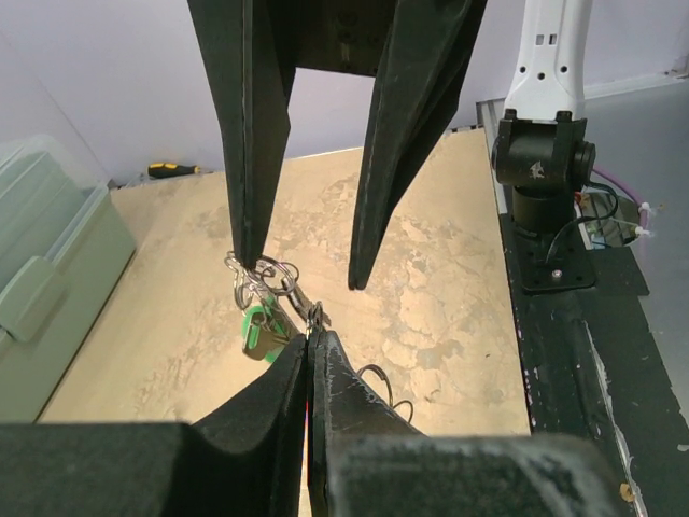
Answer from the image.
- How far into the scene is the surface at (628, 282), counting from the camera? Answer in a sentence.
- The depth of the surface at (628, 282) is 452 mm.
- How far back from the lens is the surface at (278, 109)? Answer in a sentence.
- The camera sees the surface at (278, 109) at a depth of 138 mm.
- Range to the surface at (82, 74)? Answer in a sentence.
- From where the picture was taken, the surface at (82, 74) is about 793 mm away.
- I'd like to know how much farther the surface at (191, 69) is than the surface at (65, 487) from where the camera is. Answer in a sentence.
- Subtracting the depth of the surface at (65, 487) from that of the surface at (191, 69) gives 730 mm.
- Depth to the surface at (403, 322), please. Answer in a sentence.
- Along the camera's viewing axis, the surface at (403, 322) is 499 mm out.
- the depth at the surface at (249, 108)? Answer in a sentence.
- The depth of the surface at (249, 108) is 117 mm.
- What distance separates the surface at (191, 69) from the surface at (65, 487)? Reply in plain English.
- Straight-line distance, the surface at (191, 69) to the surface at (65, 487): 834 mm.
